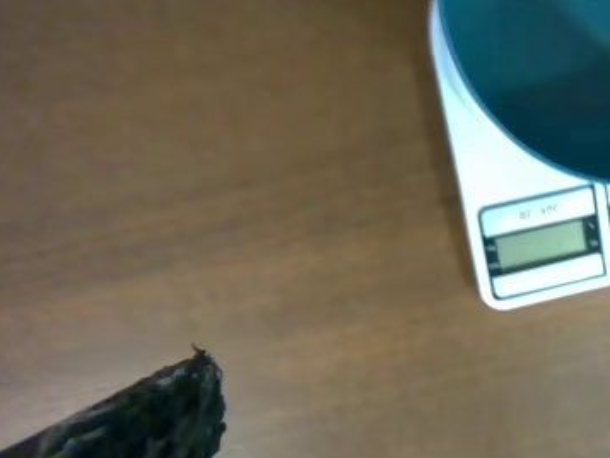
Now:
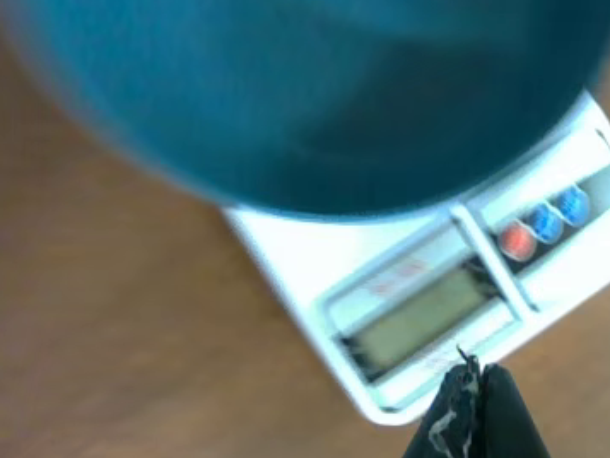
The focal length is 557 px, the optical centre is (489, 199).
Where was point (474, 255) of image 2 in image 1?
[594, 215]
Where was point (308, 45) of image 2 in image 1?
[545, 31]
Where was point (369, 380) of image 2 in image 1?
[490, 272]
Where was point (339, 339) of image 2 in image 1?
[481, 236]
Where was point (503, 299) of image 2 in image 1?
[600, 255]
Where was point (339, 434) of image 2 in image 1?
[452, 300]
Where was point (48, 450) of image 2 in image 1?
[268, 235]
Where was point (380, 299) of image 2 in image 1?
[519, 220]
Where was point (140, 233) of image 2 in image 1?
[372, 113]
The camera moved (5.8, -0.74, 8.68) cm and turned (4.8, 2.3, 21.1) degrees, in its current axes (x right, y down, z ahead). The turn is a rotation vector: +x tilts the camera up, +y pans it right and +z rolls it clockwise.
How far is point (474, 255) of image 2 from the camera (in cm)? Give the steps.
Same point in image 1: (594, 215)
Lens distortion: small
Corrected for the turn = (594, 215) rotated by (-4.8, -2.3, -21.1) degrees = (579, 226)
Disparity in x = 579 - 474 = 105 px
Pixels from centre = 579 - 489 = 90 px
Depth = (focal length × move right - pixels from centre × move ahead) / disparity = (557 × 5.8 - 90 × 8.68) / 105 = (3230.6 - 781.2) / 105 = 2449.4 / 105 = 23.3 cm
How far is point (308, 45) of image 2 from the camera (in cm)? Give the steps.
Same point in image 1: (545, 31)
Lens distortion: small
Corrected for the turn = (545, 31) rotated by (-4.8, -2.3, -21.1) degrees = (468, 75)
Disparity in x = 468 - 308 = 160 px
Pixels from centre = 468 - 489 = -21 px
Depth = (focal length × move right - pixels from centre × move ahead) / disparity = (557 × 5.8 - (-21) × 8.68) / 160 = (3230.6 - (-182.28)) / 160 = 3412.88 / 160 = 21.3 cm
